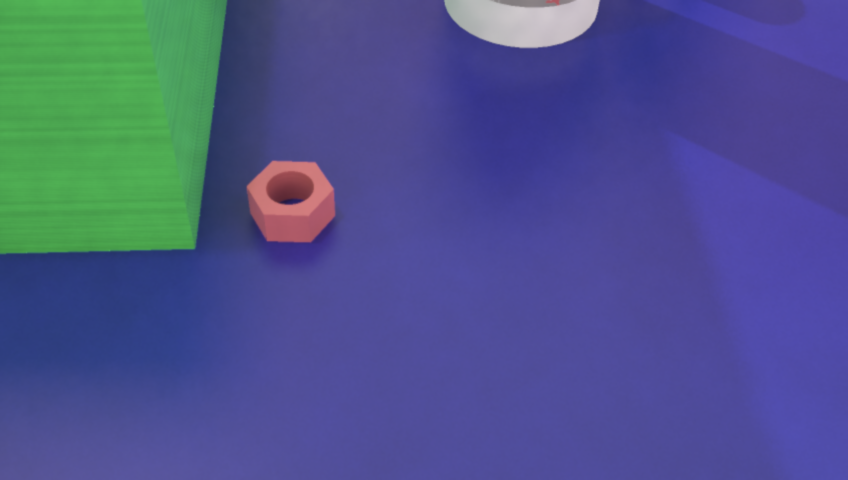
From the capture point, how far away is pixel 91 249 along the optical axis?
9.86 inches

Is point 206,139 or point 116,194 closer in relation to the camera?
point 116,194

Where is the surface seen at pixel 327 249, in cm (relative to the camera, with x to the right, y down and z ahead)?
(-2.5, 0.2, 25.4)

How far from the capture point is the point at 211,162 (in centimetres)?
27.4

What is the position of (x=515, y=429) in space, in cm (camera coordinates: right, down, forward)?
(2.0, 4.2, 22.0)

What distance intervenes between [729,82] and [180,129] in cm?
16.7

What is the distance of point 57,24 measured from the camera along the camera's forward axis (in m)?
0.200

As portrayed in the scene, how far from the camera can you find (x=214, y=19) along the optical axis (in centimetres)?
29.6

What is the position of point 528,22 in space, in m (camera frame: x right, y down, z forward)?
(0.032, -0.067, 0.305)

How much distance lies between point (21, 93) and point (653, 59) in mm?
187

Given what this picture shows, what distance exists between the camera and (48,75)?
209 millimetres

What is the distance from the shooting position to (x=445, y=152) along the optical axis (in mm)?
279

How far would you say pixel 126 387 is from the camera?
0.735 feet

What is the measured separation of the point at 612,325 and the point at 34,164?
5.54 inches

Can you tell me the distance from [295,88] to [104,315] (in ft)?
0.309

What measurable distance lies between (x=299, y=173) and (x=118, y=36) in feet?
0.220

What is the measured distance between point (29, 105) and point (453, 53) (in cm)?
13.7

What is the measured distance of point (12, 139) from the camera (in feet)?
0.728

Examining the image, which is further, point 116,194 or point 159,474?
point 116,194

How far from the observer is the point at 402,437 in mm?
218

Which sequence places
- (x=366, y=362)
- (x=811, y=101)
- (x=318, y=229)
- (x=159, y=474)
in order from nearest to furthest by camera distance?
(x=159, y=474) < (x=366, y=362) < (x=318, y=229) < (x=811, y=101)

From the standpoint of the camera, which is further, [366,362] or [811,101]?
[811,101]

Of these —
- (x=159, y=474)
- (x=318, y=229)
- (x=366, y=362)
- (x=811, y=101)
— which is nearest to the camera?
(x=159, y=474)
